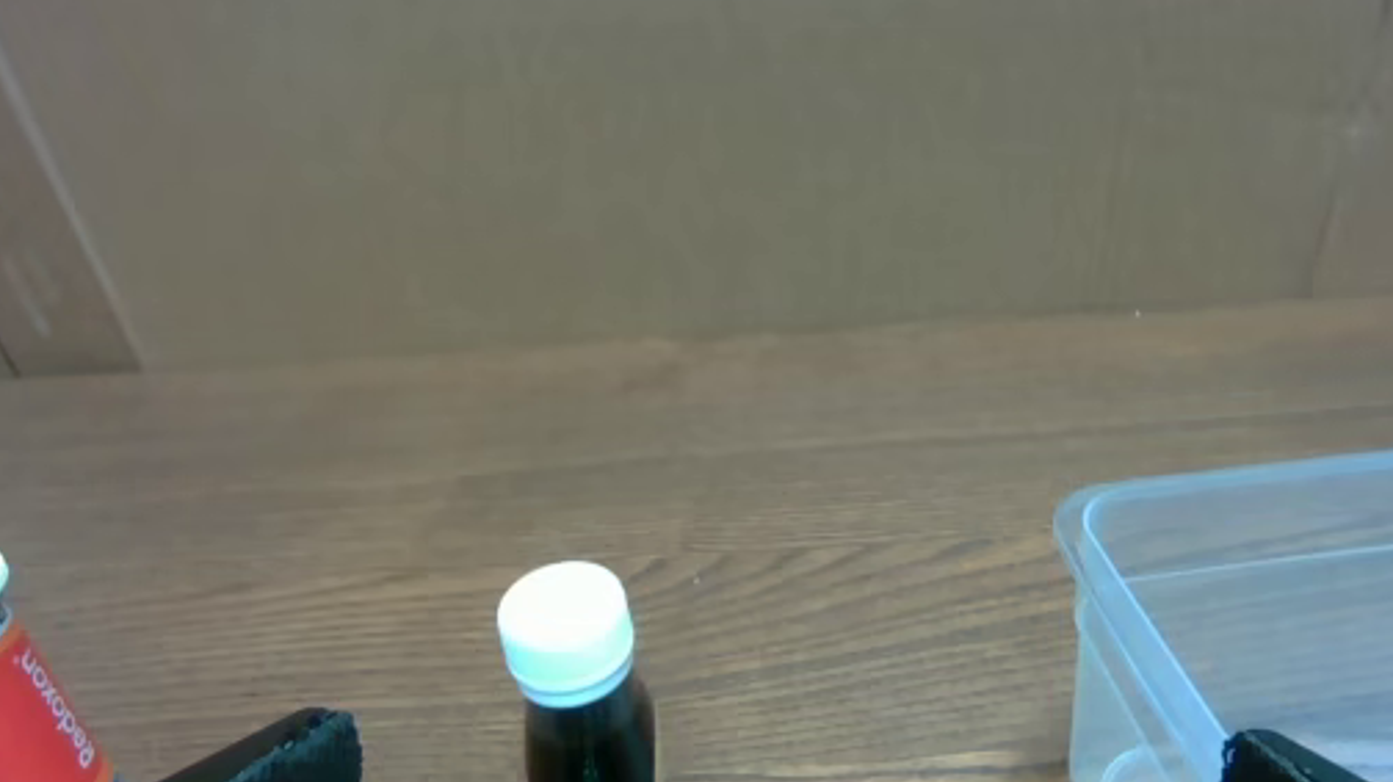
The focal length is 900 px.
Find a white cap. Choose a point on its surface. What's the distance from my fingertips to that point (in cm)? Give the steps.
Where the fingertips would meet: pixel (777, 762), depth ≈ 9.5 cm
White cap: pixel (565, 606), depth ≈ 20.1 cm
Forward = object depth − fingertip depth = 20.1 − 9.5 = 10.6 cm
Right of the fingertips ≈ -4.8 cm
Down from the fingertips ≈ 0.2 cm
Distance = √(forward² + right² + down²) = √(10.6² + (-4.8)² + 0.2²) = 11.6 cm
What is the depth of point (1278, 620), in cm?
28.3
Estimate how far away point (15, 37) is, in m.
0.507
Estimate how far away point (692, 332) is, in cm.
61.4
